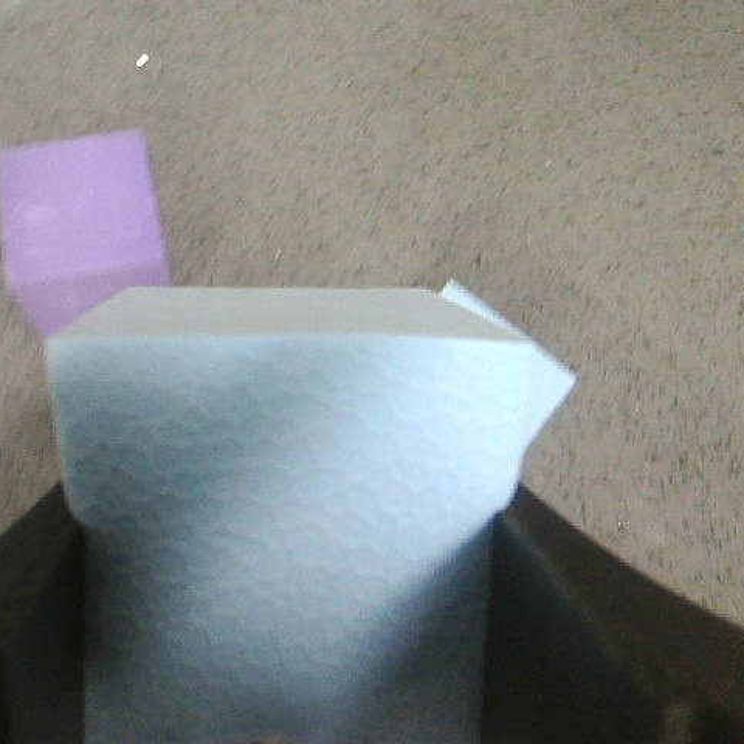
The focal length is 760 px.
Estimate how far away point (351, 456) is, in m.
0.092
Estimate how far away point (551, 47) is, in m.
0.419
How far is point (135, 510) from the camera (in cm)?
9.3
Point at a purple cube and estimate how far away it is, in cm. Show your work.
Position in the image: (82, 233)
Opposite edges: (3, 245), (158, 219)
Apparent span = √((158 − 3)² + (245 − 219)²) = 157 px
True span ≈ 5.9 cm
Depth = focal length × true span ÷ apparent span = 760 × 5.9 ÷ 157 = 28.6 cm
